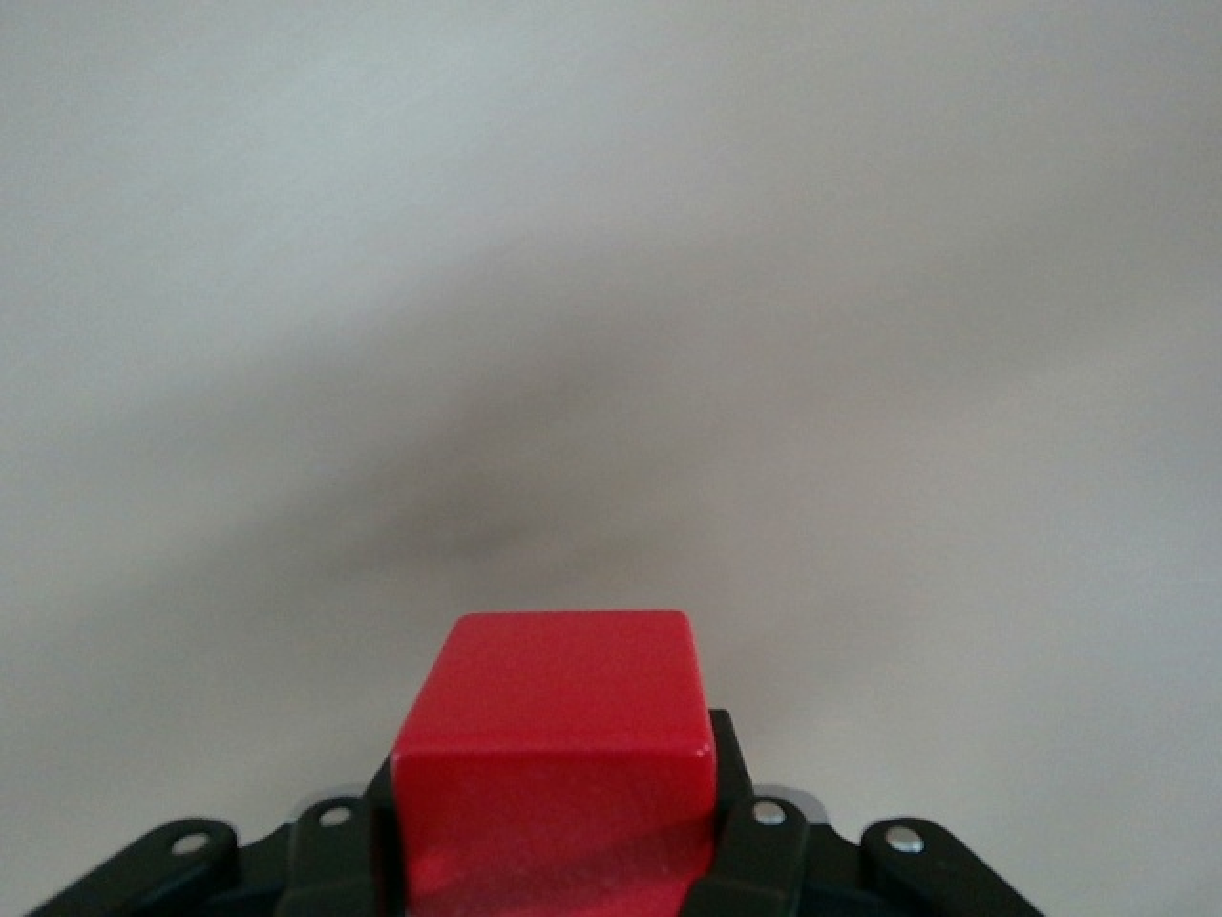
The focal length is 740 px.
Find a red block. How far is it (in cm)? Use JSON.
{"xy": [554, 765], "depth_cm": 10.9}
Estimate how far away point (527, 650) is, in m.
0.14
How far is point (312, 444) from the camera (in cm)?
29.1
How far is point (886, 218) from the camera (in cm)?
32.5
